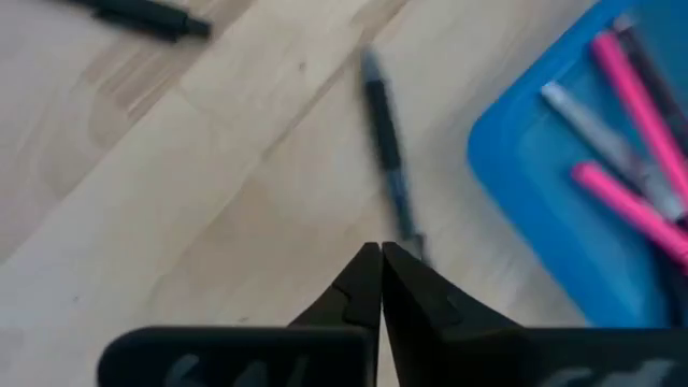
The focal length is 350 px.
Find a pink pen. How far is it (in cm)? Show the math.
Location: (629, 205)
Endpoints: (629, 222), (646, 202)
Apparent size = sqrt((646 - 629)^2 + (222 - 202)^2) = 26 px
Actual size: about 1.3 cm
Depth = focal length * actual size / apparent size = 350 * 1.3 / 26 = 17.5 cm
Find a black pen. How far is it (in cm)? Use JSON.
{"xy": [373, 80], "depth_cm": 15.0}
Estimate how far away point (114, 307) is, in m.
0.133
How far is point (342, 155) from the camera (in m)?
0.151
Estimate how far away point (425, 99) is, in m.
0.159
